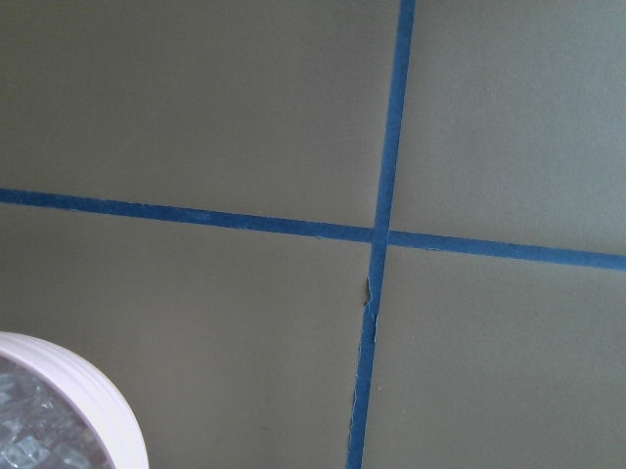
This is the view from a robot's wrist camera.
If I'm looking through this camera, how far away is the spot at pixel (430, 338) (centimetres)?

approximately 30.5 centimetres

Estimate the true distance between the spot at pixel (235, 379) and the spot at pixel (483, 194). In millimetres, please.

approximately 209 millimetres

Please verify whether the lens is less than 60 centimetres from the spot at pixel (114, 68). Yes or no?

yes

